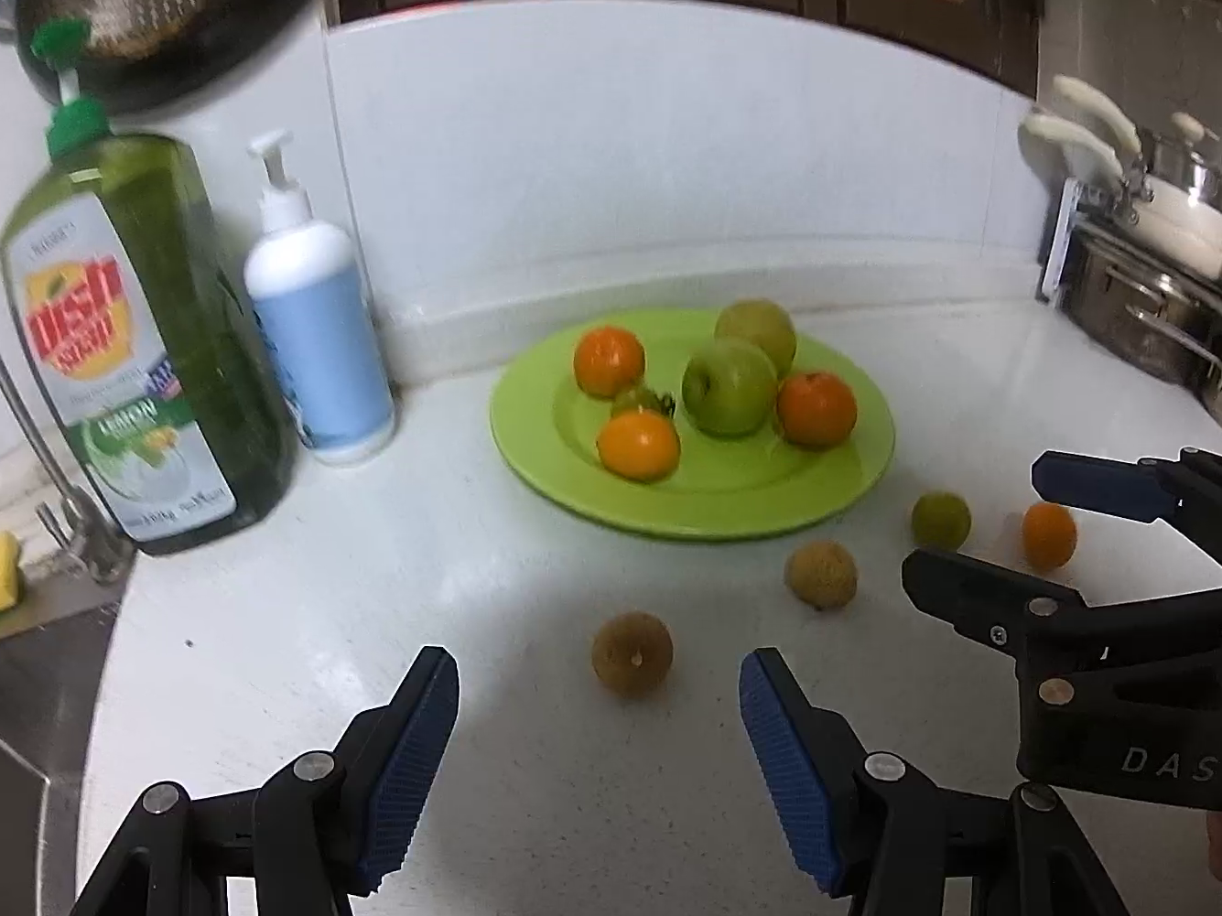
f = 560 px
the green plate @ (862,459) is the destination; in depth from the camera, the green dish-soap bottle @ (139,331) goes farther
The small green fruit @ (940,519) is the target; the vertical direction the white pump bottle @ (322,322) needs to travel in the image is down.
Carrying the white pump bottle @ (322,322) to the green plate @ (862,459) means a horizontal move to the right in the frame.
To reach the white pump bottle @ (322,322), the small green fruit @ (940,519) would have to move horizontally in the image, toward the left.
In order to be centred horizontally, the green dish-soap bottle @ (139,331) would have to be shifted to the right.
